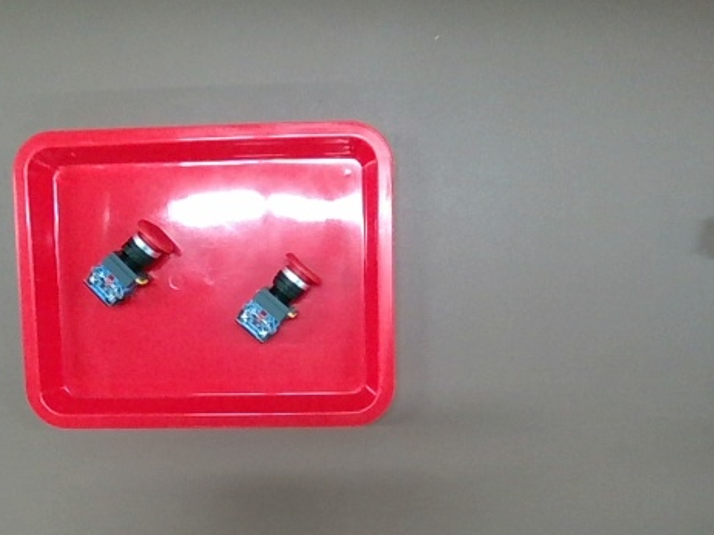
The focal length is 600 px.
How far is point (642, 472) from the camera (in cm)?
55.2
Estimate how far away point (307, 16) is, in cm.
52.6
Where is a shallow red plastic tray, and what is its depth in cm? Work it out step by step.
Position in the image: (245, 195)
Edge pixels: (20, 279), (392, 272)
Span in the image = sqrt((392 - 20)^2 + (279 - 272)^2) = 372 px
Actual span ≈ 32.7 cm
Depth = focal length * actual span / span in the image = 600 * 32.7 / 372 = 52.7 cm
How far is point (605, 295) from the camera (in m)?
0.538
